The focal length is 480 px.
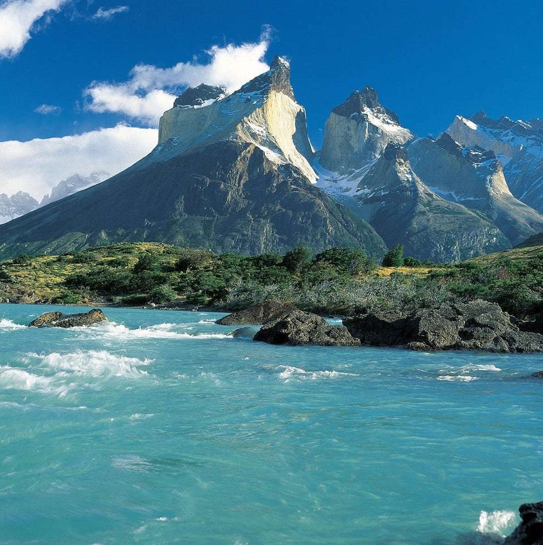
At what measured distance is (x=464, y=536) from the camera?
4.72 metres

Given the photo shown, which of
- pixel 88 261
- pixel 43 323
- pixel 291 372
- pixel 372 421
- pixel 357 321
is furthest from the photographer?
pixel 88 261

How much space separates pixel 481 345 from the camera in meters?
20.0

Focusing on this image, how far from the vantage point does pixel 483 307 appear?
24.1 metres

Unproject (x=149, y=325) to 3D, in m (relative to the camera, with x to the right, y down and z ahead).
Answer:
(-7.63, 3.31, 30.18)

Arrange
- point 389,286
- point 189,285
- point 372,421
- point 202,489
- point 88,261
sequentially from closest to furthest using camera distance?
point 202,489 < point 372,421 < point 389,286 < point 189,285 < point 88,261

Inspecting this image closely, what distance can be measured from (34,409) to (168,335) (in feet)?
54.3

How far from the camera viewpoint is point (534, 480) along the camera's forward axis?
6.12 metres

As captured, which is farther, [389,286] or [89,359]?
[389,286]

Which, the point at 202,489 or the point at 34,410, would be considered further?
the point at 34,410

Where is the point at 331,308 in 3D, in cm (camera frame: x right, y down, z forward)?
(488, 293, 3909)

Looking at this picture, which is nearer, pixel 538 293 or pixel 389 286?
pixel 538 293

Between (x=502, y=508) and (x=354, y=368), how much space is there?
9.79 metres

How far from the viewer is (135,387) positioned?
37.5ft

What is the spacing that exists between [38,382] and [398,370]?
10.1 m

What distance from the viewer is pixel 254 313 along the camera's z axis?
3138 cm

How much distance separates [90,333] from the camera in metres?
24.5

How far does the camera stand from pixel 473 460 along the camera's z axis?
6767mm

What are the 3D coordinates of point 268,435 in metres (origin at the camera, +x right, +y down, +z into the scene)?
(-0.05, 2.66, 7.91)

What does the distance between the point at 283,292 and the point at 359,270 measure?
16831 millimetres

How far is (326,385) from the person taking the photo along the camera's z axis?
12.1 m

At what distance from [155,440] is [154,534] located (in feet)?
9.02

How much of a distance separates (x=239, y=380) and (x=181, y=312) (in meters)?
31.3
